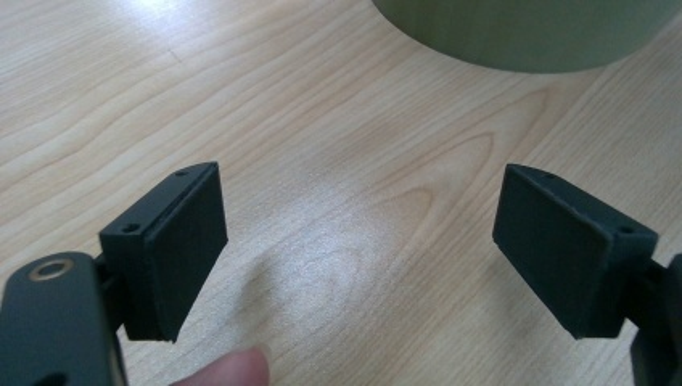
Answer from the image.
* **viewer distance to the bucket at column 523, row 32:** 14 cm.
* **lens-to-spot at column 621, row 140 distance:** 14 cm.
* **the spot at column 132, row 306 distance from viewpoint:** 7 cm.
